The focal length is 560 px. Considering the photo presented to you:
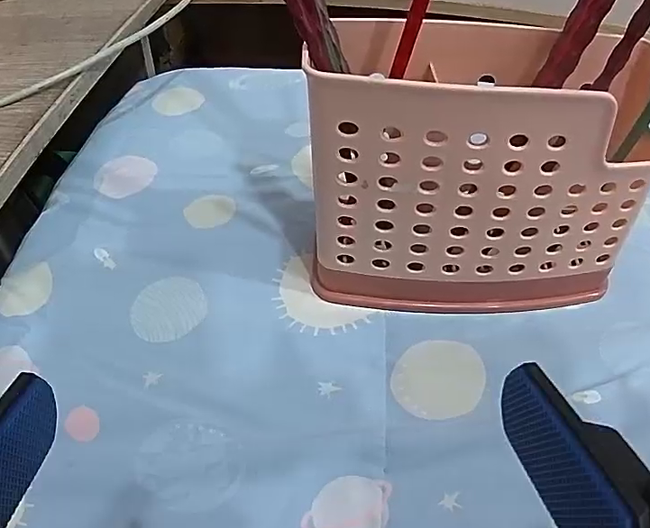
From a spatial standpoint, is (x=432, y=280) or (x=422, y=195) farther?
(x=432, y=280)

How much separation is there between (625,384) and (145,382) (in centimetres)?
26.4

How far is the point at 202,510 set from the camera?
0.240m

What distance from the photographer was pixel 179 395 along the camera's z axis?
280 mm

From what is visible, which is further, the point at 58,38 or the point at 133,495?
the point at 58,38

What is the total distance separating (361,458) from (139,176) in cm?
25.8

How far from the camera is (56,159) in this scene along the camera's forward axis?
0.414m

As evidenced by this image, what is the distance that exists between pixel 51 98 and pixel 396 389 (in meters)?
0.307

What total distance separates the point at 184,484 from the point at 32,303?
15.7cm

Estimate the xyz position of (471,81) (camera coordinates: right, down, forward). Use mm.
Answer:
(78, -94, 273)

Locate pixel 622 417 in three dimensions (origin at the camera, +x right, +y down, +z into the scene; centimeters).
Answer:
(16.1, 8.6, 26.2)

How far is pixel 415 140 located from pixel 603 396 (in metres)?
0.175

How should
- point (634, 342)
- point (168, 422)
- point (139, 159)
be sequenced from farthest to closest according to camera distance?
point (139, 159) > point (634, 342) > point (168, 422)

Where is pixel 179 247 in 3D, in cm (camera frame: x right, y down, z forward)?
(-9.2, -1.0, 34.5)

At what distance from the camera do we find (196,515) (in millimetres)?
238

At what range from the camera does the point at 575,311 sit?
0.310 metres

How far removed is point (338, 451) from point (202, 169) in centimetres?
23.1

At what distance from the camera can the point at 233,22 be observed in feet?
1.925

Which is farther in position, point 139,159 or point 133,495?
point 139,159

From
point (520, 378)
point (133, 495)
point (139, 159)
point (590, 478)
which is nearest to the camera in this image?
point (590, 478)

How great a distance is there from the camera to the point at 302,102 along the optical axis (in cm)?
45.2

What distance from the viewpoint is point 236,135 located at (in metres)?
0.421

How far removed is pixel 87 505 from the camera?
0.238 m
